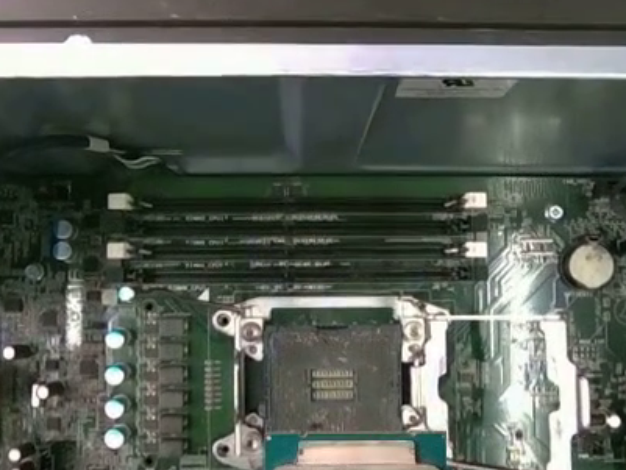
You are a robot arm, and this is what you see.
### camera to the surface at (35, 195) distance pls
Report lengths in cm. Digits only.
27.3

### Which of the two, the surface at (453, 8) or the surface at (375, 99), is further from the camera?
surface at (375, 99)

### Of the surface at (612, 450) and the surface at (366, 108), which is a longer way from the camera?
surface at (612, 450)

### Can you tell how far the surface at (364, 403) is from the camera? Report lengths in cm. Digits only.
26.3

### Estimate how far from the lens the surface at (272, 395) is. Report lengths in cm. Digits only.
26.3

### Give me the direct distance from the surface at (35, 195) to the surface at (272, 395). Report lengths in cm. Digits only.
13.6

